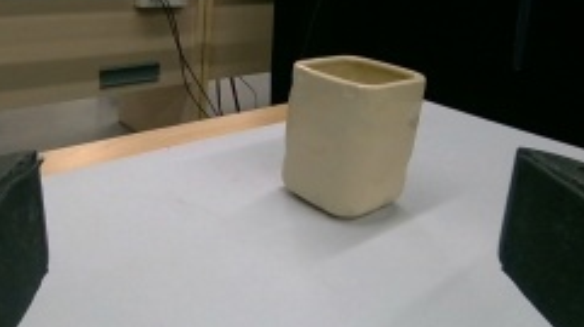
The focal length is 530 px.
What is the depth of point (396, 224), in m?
0.40
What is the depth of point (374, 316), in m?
0.30
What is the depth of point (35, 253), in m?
0.09
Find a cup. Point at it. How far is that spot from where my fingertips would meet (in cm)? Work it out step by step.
Where the fingertips would meet: at (261, 178), depth ≈ 11.4 cm
Cup: at (357, 95), depth ≈ 36.1 cm
Forward = object depth - fingertip depth = 36.1 - 11.4 = 24.7 cm
Right of the fingertips ≈ 8.7 cm
Down from the fingertips ≈ -4.0 cm
Total distance = √(forward² + right² + down²) = √(24.7² + 8.7² + (-4.0)²) = 26.5 cm
